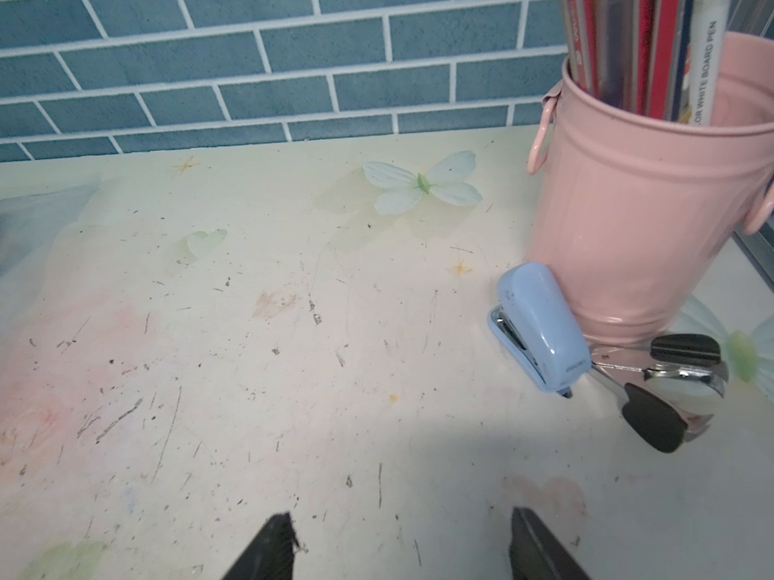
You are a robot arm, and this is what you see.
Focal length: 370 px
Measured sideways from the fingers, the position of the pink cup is 102 mm to the right.
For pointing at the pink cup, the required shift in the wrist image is up.
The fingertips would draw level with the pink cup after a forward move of 91 mm.
